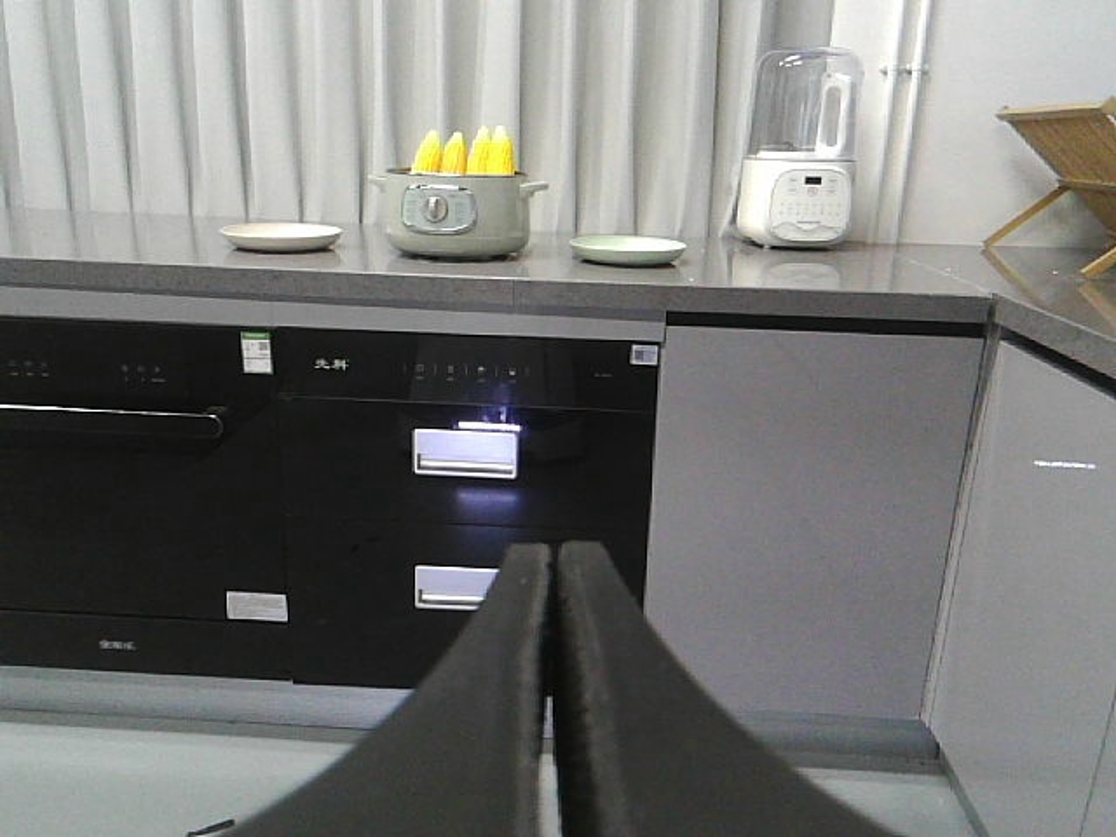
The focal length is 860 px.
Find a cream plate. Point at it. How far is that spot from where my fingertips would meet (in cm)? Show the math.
Where the fingertips would meet: at (558, 606), depth ≈ 12.0 cm
Cream plate: at (633, 244), depth ≈ 149.0 cm
Forward = object depth − fingertip depth = 149.0 − 12.0 = 137.0 cm
Right of the fingertips ≈ 13.0 cm
Down from the fingertips ≈ -28.2 cm
Total distance = √(forward² + right² + down²) = √(137.0² + 13.0² + (-28.2)²) = 140.5 cm
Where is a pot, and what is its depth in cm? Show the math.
Pixel: (450, 217)
Opposite edges: (383, 212), (529, 217)
Size in pixels = √((529 − 383)² + (217 − 212)²) = 146 px
Physical size ≈ 23.6 cm
Depth = focal length × physical size ÷ size in pixels = 860 × 23.6 ÷ 146 = 139.0 cm
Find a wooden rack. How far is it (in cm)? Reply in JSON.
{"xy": [1071, 138], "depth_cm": 150.9}
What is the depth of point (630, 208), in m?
1.821
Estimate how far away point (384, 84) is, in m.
1.762
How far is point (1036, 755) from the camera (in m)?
1.056
